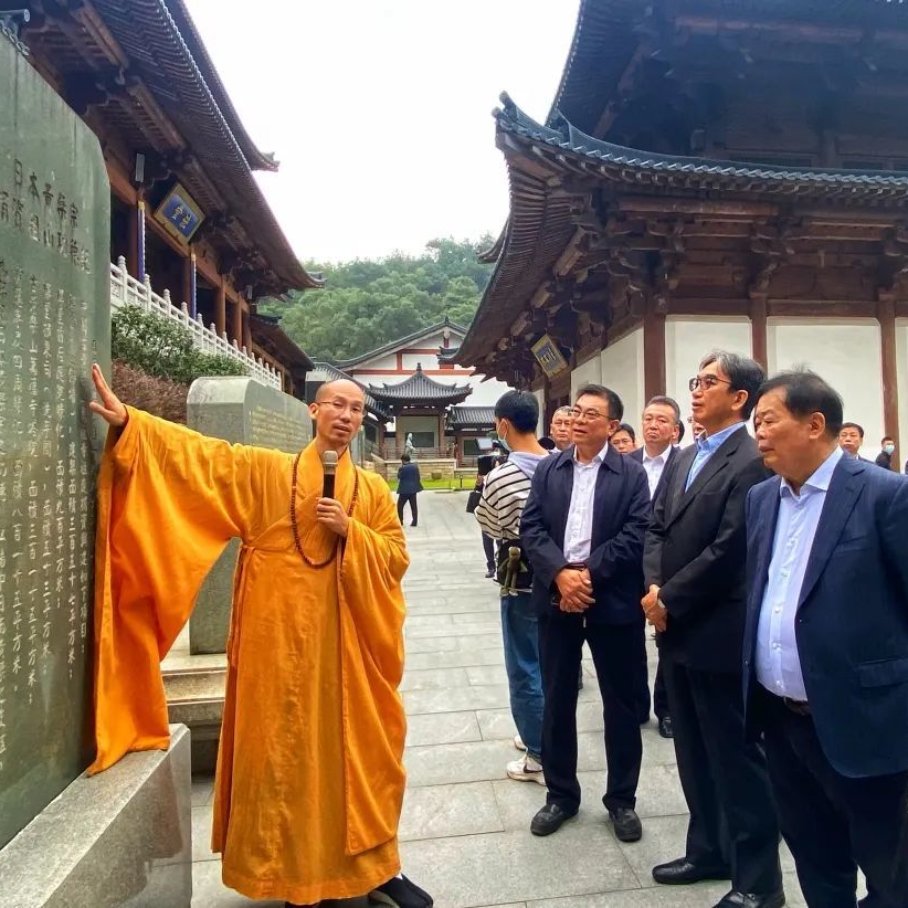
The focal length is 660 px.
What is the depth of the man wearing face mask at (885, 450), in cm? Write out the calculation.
Edges: (891, 437), (882, 467)
Physical span ≈ 36.8 cm
Span in the image = √((891 - 882)² + (467 - 437)²) = 31 px
Distance = focal length × physical span / span in the image = 660 × 36.8 / 31 = 783.5 cm
